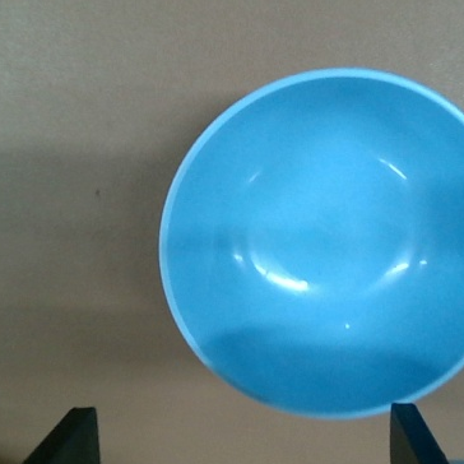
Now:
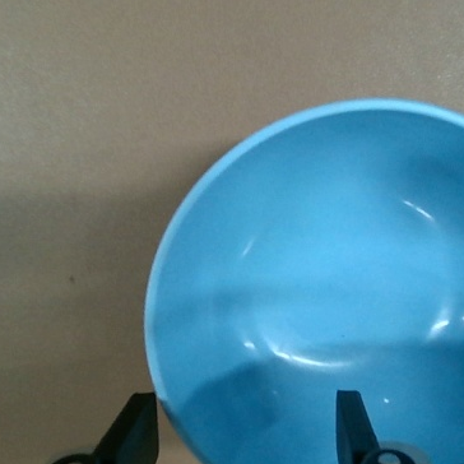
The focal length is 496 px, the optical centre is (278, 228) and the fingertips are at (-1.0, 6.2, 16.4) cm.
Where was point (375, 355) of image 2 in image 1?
[344, 287]
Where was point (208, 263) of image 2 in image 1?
[217, 193]
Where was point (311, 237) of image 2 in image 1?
[304, 181]
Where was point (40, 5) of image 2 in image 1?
out of view
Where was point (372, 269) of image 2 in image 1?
[350, 215]
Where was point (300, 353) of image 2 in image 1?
[283, 280]
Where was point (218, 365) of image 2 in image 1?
[219, 287]
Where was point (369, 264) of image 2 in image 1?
[348, 210]
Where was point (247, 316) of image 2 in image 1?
[243, 245]
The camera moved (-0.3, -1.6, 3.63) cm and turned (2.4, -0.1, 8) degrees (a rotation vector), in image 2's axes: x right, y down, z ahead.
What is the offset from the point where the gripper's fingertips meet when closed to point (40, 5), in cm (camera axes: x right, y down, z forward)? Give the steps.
Same point in image 1: out of view, so can't triangulate
Estimated depth ≈ 18.2 cm
Right of the camera = (x - centre x) * depth / focal length = (40 - 278) * 18.2 / 496 = -8.7 cm
Down from the camera = (y - centre y) * depth / focal length = (5 - 228) * 18.2 / 496 = -8.2 cm
From the fingertips = (right, down, depth) - fingertips = (-8.7, -8.2, 18.2) - (-1.0, 6.2, 16.4) = (-7.7, -14.4, 1.8) cm
Between the fingers? no
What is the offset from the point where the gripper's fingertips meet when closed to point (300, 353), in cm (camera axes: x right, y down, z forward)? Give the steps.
Same point in image 1: (283, 280)
Lens distortion: small
Without the rotation = (283, 280) rotated by (-2.4, 0.1, -8) degrees = (293, 300)
Disparity in y = 300 - 353 = -53 px
Pixels from centre = 300 - 228 = 72 px
Depth = (focal length * move down - pixels from centre * move ahead) / disparity = (496 * (-1.6) - 72 * 3.63) / (-53) = (-793.6 - 261.36) / (-53) = -1054.96 / (-53) = 19.9 cm
Right of the camera = (x - centre x) * depth / focal length = (300 - 278) * 19.9 / 496 = 0.9 cm
Down from the camera = (y - centre y) * depth / focal length = (353 - 228) * 19.9 / 496 = 5.0 cm
From the fingertips = (right, down, depth) - fingertips = (0.9, 5.0, 19.9) - (-1.0, 6.2, 16.4) = (1.9, -1.2, 3.5) cm
Between the fingers? no
